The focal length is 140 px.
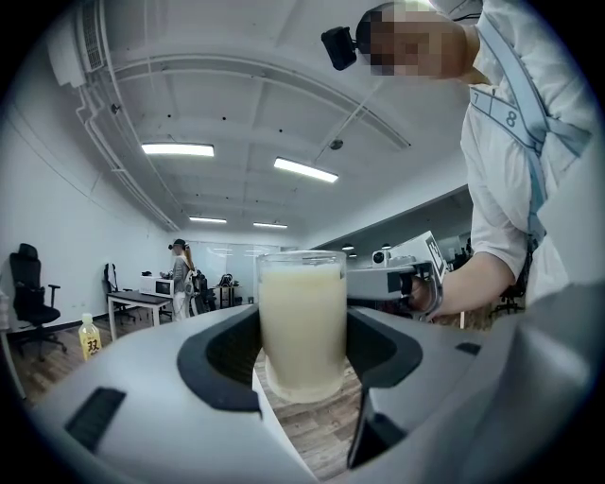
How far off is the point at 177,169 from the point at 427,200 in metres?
5.74

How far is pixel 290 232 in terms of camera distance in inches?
246.66

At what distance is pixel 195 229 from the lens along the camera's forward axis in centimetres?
477.6

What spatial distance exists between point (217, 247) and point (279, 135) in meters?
4.45

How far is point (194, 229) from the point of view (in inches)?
187.52

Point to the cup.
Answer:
[301,325]

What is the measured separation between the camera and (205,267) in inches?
184.51

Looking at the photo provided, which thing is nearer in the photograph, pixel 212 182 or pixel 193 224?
pixel 212 182

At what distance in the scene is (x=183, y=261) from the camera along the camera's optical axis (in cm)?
160.4

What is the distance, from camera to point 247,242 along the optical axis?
5.47 meters

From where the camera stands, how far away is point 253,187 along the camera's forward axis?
4.10 metres

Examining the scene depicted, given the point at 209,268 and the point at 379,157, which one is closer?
the point at 379,157

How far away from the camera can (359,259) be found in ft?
27.86

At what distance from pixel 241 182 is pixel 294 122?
2.37m

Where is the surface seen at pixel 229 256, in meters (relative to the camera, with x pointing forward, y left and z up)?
(5.099, 2.781, -0.642)

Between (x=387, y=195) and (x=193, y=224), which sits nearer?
(x=387, y=195)

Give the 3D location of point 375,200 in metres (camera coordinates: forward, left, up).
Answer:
(3.203, -1.795, 0.954)

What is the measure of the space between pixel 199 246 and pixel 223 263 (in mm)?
1135
